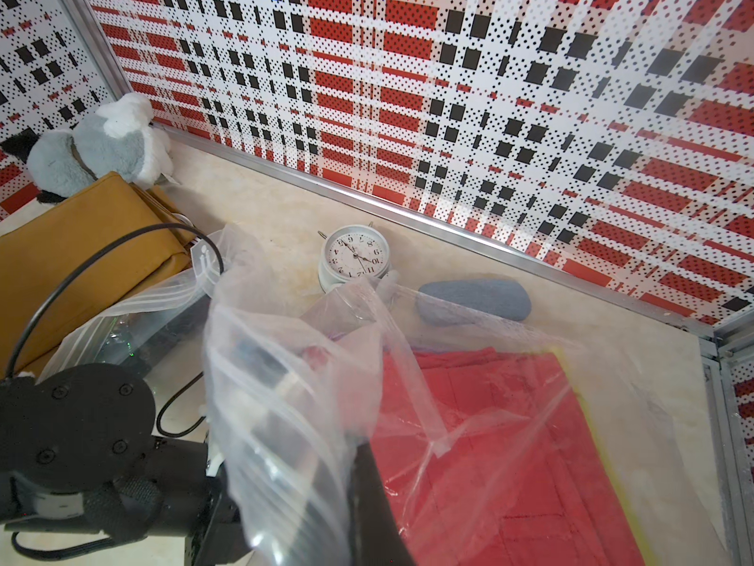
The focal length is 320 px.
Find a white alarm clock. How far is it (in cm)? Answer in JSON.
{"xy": [356, 255], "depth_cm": 48.5}
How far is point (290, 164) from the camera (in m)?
0.68
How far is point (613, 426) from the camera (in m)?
0.40
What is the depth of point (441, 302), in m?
0.47
